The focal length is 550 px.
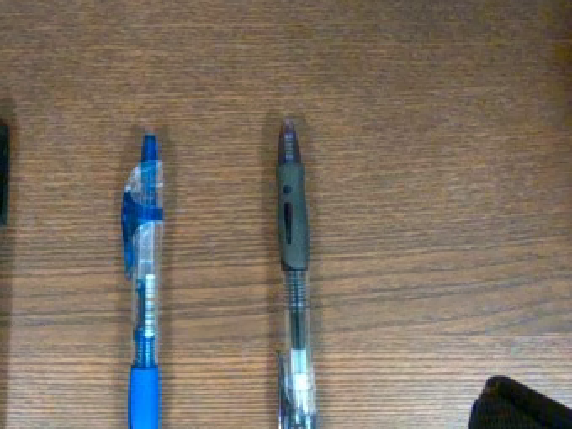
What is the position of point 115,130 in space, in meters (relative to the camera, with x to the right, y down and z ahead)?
(-0.068, -0.033, 0.210)

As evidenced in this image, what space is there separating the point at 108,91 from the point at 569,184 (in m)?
0.187

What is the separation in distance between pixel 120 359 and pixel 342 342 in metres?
0.088

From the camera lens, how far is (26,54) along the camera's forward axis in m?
0.206

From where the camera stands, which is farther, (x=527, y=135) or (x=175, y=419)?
(x=527, y=135)

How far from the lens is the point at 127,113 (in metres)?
0.211

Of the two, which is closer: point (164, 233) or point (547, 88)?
point (164, 233)

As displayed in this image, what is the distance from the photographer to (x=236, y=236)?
215mm

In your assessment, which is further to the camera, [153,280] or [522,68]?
[522,68]

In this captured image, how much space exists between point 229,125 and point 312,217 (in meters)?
0.049

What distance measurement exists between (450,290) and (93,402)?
0.148 m

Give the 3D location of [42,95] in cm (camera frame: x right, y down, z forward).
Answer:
(-9.6, -4.8, 20.7)

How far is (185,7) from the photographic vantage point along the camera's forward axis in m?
0.215

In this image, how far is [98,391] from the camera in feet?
0.679

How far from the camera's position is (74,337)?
20.6 cm

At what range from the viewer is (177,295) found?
0.212m

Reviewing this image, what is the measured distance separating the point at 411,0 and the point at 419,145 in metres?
0.058

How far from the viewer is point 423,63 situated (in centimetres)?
22.6

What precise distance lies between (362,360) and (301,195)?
0.070 m

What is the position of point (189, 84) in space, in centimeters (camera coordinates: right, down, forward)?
(-3.9, -5.1, 21.4)

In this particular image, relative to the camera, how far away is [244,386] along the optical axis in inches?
8.44
